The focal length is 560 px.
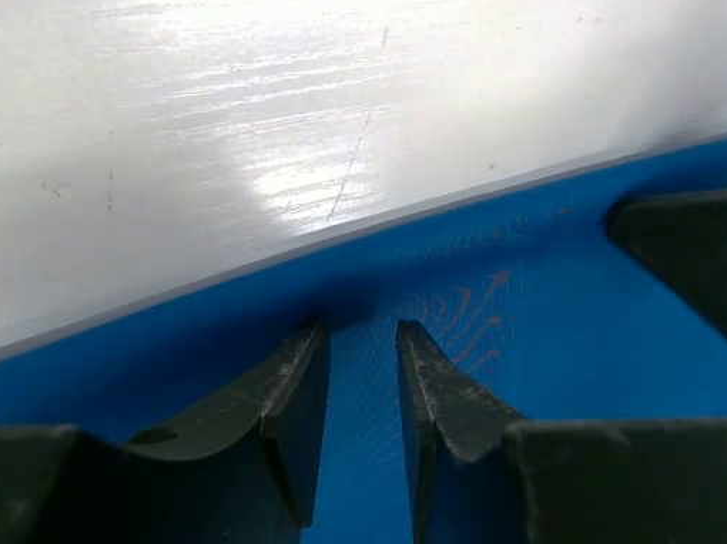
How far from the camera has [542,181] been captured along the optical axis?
0.565ft

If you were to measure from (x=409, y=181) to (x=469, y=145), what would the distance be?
0.02 metres

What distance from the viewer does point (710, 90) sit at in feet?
0.64

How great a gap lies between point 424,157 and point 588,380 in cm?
12.3

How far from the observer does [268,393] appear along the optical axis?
0.303 feet

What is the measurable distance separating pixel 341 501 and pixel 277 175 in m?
0.11

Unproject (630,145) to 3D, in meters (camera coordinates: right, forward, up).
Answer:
(0.092, 0.186, 0.043)

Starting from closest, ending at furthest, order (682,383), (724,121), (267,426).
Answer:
1. (267,426)
2. (724,121)
3. (682,383)

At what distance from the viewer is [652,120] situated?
0.19 m

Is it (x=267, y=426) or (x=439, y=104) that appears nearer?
(x=267, y=426)

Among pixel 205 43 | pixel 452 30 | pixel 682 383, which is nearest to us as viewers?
pixel 205 43

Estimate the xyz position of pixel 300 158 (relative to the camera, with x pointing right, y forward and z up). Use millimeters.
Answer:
(-15, 129, 26)

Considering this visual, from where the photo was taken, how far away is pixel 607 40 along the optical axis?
0.530 ft

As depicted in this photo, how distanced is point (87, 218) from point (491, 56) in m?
0.10

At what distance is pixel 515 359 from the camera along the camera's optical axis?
0.19 metres

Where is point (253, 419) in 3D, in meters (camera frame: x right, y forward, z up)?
(-0.016, 0.082, -0.021)

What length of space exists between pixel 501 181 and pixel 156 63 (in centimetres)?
9.9

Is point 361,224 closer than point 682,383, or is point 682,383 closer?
point 361,224

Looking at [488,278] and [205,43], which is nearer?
[205,43]

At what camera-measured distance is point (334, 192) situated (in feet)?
0.45

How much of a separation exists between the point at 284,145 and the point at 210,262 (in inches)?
1.24

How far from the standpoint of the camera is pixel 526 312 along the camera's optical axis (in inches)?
7.38

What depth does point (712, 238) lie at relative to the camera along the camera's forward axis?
0.502 ft
